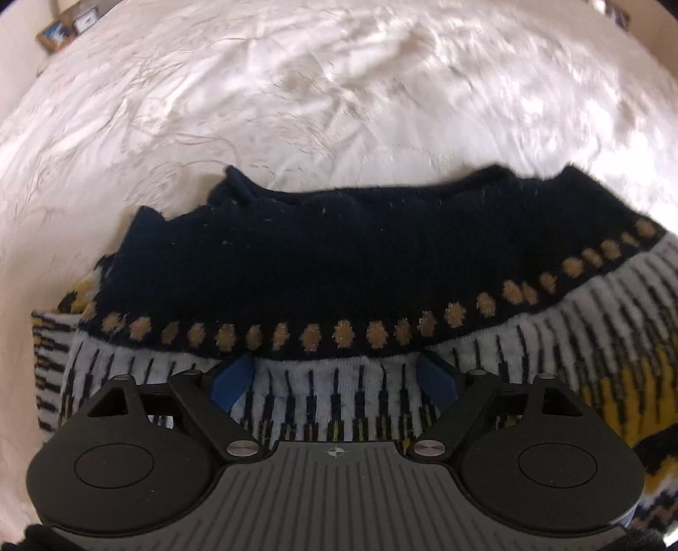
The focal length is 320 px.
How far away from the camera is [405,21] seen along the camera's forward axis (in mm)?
299

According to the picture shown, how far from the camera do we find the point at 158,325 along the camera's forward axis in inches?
5.74

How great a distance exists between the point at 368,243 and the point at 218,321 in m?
0.086

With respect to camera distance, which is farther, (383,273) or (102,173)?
(102,173)

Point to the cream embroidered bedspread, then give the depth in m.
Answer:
[339, 85], 0.232 m

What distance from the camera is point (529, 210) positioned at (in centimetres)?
15.6

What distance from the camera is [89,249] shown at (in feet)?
0.566

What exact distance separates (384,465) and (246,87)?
0.297 meters

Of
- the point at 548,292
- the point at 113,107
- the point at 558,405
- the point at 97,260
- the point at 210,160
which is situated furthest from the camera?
the point at 113,107

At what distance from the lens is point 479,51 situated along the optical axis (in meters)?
0.267

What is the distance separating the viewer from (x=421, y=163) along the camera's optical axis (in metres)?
0.195

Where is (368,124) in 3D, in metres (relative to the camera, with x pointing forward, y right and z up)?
(0.210, 0.025, 0.116)

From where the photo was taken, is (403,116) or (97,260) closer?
(97,260)

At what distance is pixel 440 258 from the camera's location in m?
0.154

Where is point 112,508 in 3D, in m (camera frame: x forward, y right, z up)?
(0.035, -0.040, -0.041)

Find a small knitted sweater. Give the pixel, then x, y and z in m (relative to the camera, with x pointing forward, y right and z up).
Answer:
(339,263), at (0.157, 0.002, 0.010)

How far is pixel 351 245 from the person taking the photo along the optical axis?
160 millimetres

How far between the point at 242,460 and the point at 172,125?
269 millimetres

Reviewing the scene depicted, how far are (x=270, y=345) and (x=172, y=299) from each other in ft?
0.194
